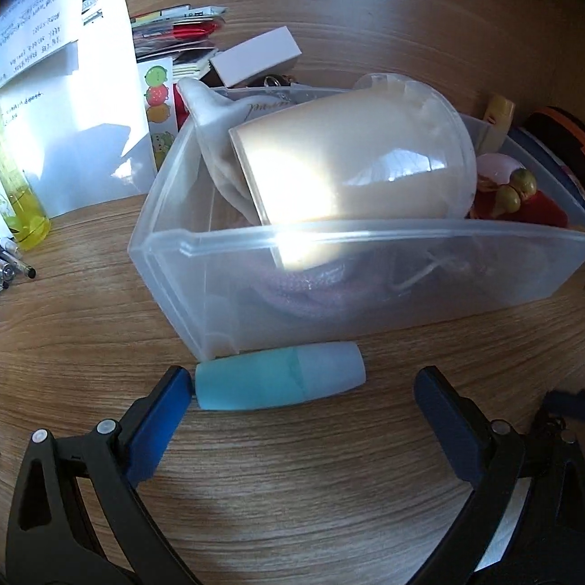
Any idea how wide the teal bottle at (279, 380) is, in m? 0.024
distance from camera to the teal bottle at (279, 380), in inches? 4.2
